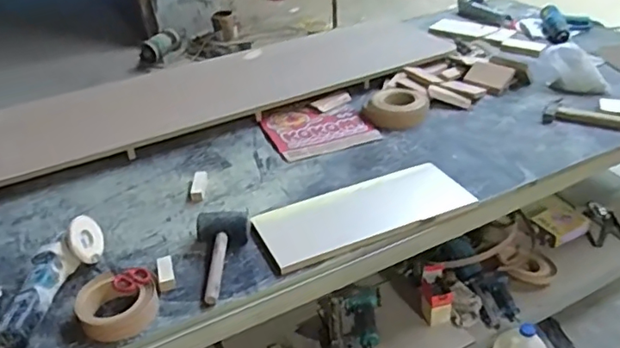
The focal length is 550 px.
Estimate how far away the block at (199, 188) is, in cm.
140.0
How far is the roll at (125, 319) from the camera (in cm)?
104.2
